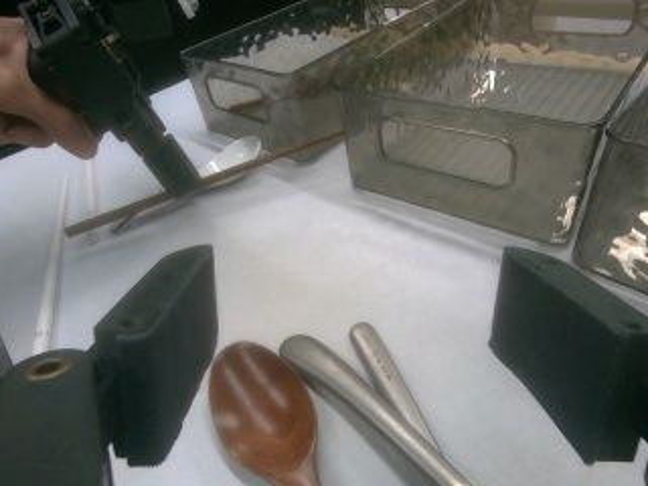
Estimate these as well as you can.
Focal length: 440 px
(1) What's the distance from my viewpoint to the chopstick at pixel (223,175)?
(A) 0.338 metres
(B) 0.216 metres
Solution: A
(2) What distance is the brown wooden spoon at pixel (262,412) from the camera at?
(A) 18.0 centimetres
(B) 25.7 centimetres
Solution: A
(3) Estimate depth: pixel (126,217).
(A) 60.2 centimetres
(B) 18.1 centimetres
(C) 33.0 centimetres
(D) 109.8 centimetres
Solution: C
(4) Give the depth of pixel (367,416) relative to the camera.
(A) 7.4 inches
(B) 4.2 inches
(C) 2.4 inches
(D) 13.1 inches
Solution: A
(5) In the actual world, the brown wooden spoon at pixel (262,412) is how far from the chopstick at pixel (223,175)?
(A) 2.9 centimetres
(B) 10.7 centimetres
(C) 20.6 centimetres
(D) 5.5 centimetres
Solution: C
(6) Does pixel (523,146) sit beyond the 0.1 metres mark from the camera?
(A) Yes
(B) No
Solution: A
